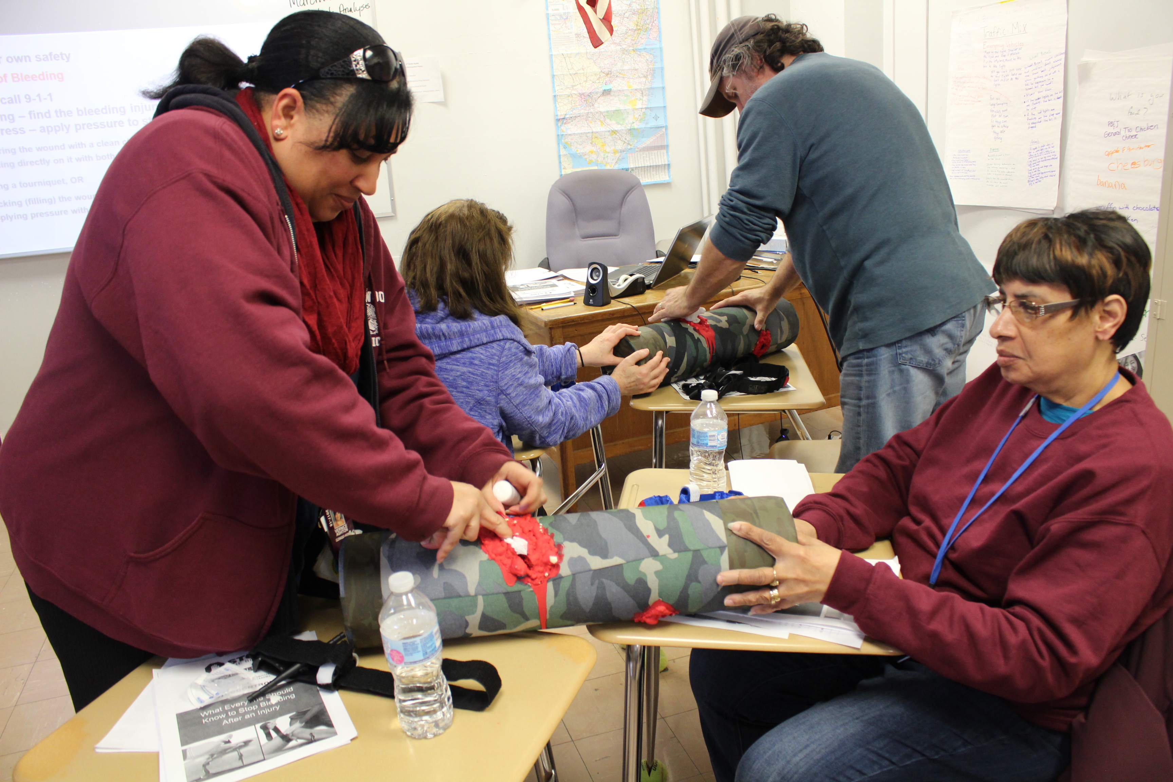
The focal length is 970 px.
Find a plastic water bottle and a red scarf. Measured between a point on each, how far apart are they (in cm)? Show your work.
Plastic water bottle: at (415, 659), depth ≈ 107.9 cm
Red scarf: at (325, 270), depth ≈ 123.0 cm
Offset across the image ≈ 47.2 cm
Depth offset = 123.0 − 107.9 = 15.1 cm
Total distance = √(offset across the image² + depth offset²) = √(47.2² + 15.1²) = 49.6 cm
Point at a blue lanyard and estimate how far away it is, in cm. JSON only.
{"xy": [1013, 477], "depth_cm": 127.5}
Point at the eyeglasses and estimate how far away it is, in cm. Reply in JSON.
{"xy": [364, 64], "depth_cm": 110.0}
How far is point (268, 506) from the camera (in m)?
1.15
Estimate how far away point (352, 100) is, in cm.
110.2
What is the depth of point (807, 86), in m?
1.90
